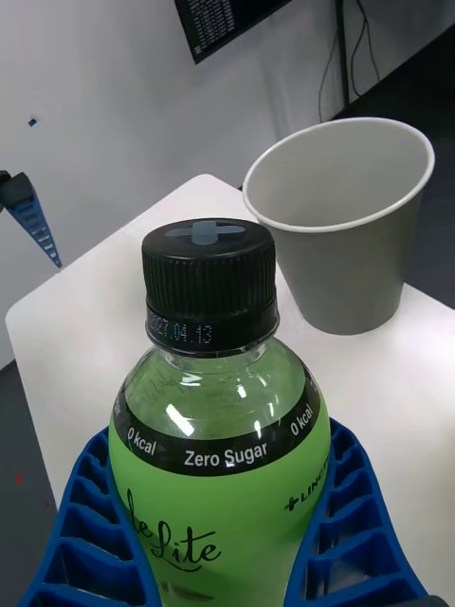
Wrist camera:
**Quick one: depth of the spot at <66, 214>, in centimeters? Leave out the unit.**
167.4

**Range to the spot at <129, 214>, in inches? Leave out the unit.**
72.9

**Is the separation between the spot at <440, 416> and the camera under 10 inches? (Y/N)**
N

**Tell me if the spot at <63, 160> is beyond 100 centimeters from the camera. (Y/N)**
Y

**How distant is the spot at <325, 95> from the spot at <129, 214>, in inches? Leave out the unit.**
54.3

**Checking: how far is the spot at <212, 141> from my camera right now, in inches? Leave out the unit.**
75.6

